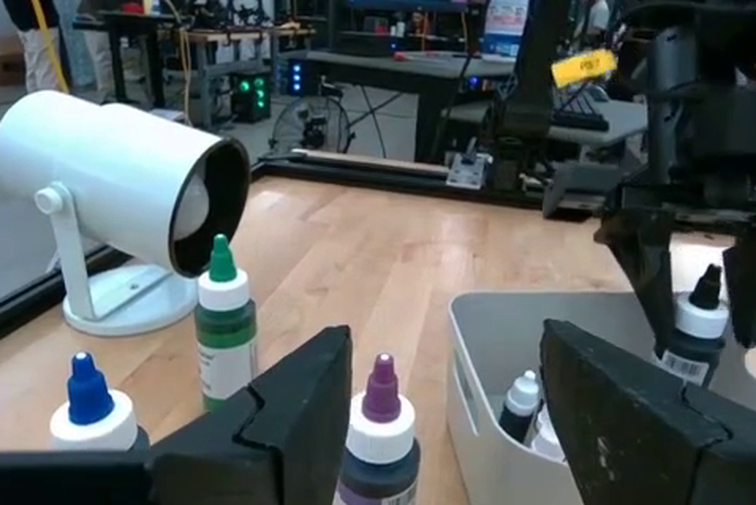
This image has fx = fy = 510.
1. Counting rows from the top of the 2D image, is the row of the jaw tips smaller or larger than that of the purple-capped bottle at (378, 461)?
smaller
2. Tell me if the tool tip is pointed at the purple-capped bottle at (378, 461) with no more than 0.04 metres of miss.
no
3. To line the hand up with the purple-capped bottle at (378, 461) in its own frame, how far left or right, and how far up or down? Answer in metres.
left 0.016 metres, down 0.084 metres
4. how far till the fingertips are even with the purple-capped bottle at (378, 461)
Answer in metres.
0.054 metres
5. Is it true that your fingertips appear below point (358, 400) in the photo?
no
